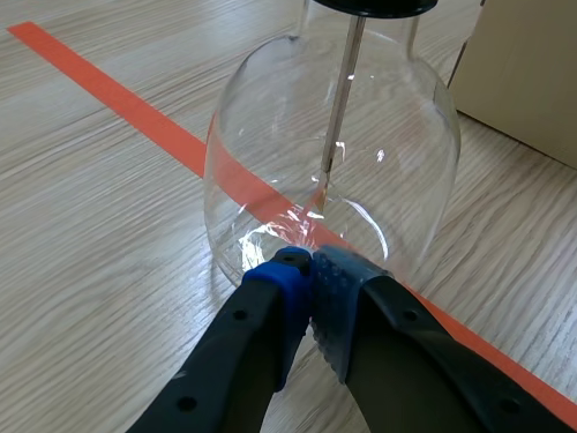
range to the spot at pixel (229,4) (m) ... 0.39
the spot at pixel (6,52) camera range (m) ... 0.31
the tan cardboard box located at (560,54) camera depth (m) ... 0.25
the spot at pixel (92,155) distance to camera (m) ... 0.25
